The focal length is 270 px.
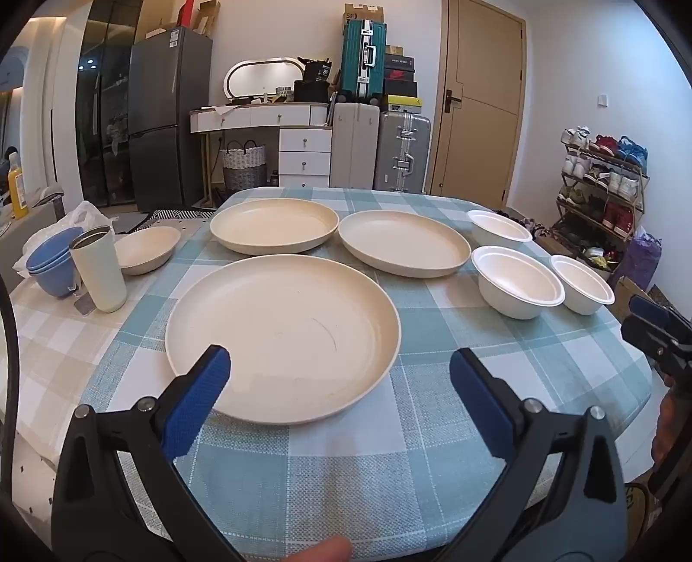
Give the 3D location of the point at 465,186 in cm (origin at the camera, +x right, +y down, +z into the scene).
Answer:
(143.9, -95.2, 268.8)

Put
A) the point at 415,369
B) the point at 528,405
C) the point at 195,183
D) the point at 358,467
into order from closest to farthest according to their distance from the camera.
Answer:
the point at 528,405 → the point at 358,467 → the point at 415,369 → the point at 195,183

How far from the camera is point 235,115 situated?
67.64 inches

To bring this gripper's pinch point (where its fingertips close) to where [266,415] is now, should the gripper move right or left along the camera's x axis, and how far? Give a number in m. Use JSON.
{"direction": "left", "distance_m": 0.053}

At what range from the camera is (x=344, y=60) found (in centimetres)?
160.9

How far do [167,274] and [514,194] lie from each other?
356.1cm

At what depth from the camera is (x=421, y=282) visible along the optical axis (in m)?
0.355

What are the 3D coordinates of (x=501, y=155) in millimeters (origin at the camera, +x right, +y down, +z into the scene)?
(1918, -1350, 2485)

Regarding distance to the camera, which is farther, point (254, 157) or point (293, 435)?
point (254, 157)

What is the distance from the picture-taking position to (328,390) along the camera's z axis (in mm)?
193

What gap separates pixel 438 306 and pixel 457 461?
0.651 feet

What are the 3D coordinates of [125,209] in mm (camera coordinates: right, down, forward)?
(-2269, -633, 2050)

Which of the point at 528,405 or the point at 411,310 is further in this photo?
the point at 411,310

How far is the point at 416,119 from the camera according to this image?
175.6 cm

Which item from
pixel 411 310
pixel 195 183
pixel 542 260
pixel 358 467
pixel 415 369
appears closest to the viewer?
pixel 358 467

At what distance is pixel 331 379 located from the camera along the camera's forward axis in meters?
0.204

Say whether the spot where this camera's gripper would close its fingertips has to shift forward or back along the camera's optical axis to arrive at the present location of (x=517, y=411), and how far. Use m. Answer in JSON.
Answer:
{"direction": "back", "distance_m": 0.072}

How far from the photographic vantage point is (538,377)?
208 millimetres

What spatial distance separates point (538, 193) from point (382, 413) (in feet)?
10.428

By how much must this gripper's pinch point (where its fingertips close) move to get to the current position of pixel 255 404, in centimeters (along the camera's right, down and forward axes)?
(-6.4, 6.8, 4.5)

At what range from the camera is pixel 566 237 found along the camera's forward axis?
5.128ft

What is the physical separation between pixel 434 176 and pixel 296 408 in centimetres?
291.7

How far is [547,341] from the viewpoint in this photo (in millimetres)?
257

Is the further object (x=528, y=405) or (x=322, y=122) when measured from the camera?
(x=322, y=122)

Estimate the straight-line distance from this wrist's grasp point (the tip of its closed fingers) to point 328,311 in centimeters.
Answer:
14.5

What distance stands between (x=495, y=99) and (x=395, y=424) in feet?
10.904

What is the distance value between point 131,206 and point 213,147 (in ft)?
3.484
